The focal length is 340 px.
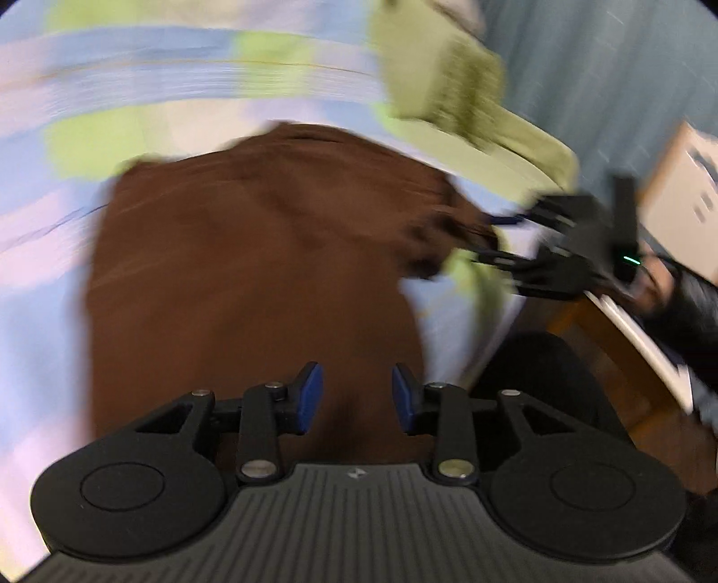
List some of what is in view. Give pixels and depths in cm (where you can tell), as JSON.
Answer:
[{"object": "green pillow", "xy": [453, 89], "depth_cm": 96.8}, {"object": "white box", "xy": [682, 188]}, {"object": "blue-grey curtain", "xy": [605, 76], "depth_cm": 96.5}, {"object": "brown garment", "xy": [251, 268], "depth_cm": 24.5}]

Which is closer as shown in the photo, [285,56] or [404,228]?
[404,228]

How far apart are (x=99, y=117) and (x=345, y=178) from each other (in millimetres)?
386

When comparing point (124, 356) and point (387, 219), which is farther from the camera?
point (387, 219)

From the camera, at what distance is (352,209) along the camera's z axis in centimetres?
33.8

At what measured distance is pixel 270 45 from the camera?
492mm

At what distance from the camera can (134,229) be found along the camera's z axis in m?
0.23

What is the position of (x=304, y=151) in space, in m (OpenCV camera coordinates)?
(-0.073, -0.188, 0.403)

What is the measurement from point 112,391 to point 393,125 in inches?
30.02

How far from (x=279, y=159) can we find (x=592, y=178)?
151.7 cm

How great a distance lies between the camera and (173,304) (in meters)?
0.20

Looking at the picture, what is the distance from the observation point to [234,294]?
223 mm

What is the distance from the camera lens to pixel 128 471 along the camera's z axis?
50 mm

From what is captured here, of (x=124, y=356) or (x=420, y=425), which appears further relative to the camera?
(x=124, y=356)

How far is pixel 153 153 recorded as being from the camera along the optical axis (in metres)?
0.38

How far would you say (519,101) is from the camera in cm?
131.9

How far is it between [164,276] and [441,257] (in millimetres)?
260

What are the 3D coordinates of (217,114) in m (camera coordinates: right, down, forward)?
(-0.240, -0.305, 0.467)
